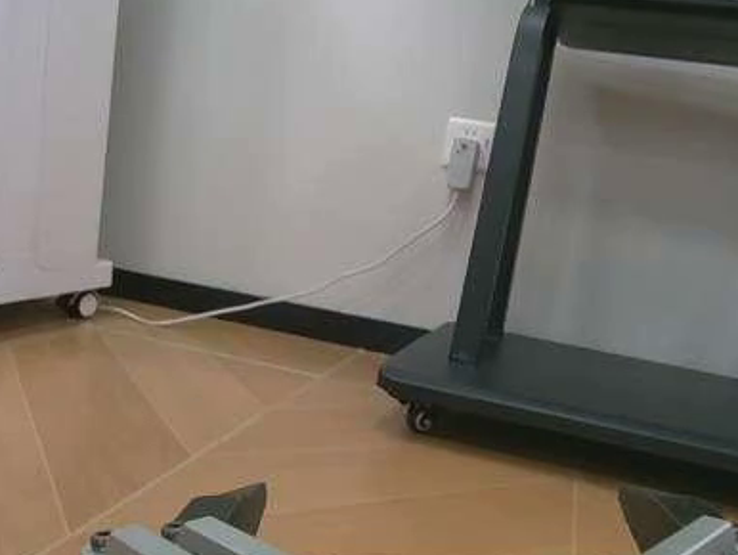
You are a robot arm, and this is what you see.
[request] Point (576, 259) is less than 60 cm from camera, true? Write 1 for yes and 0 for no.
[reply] 0
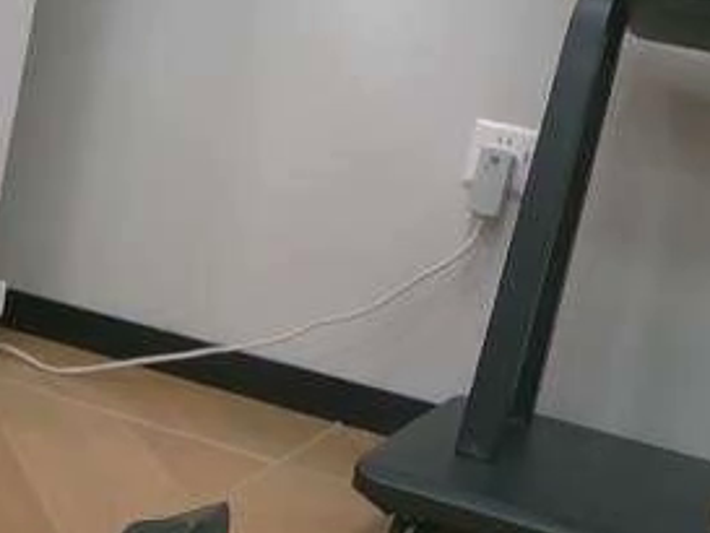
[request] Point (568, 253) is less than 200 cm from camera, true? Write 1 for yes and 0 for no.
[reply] 1
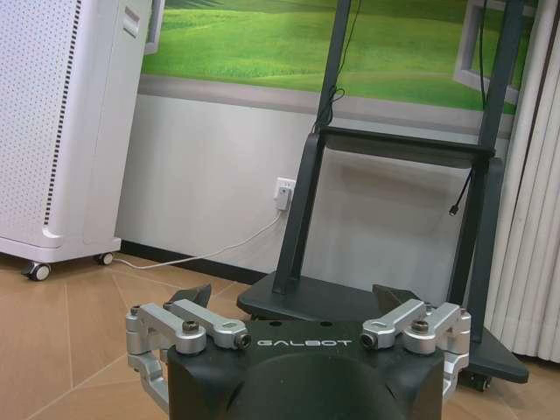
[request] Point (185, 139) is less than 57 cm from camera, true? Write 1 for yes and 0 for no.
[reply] 0
